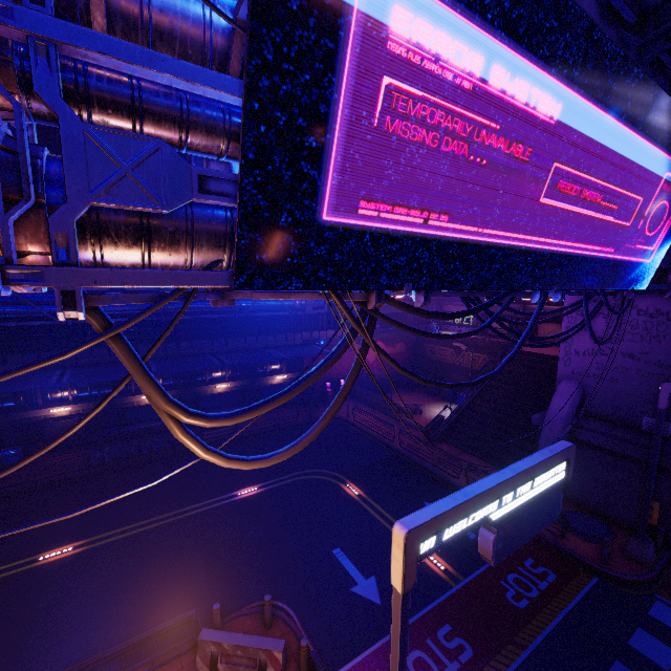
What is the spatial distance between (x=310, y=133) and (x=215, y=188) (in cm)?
128

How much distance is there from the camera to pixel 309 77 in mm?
3506

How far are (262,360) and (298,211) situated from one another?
20.5 m

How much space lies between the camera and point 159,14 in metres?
4.09

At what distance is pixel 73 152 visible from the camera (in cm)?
318

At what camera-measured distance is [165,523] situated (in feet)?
51.2

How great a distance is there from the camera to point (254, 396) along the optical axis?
2894 cm

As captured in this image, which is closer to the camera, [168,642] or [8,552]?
[168,642]

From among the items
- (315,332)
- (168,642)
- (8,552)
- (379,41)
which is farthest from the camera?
(315,332)

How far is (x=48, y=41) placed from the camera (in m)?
2.99

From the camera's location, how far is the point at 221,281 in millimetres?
4016

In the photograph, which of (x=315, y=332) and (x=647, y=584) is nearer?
(x=647, y=584)

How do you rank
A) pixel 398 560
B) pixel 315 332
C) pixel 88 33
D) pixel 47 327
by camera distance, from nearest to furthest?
1. pixel 88 33
2. pixel 398 560
3. pixel 47 327
4. pixel 315 332

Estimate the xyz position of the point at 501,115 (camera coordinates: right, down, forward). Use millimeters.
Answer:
(2500, -3304, 5047)

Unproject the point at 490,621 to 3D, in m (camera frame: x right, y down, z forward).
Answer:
(5.14, 9.49, 11.14)

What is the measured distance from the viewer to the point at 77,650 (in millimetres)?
10164

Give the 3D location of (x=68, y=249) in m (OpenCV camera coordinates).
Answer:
(-2.58, -0.84, 3.25)

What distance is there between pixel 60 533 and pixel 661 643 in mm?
22917

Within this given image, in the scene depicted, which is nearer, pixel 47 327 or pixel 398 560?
pixel 398 560

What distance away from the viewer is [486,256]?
630 centimetres

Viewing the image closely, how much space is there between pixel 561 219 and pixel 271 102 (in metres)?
6.53

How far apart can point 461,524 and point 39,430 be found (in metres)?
26.4

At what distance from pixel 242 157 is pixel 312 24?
1444mm
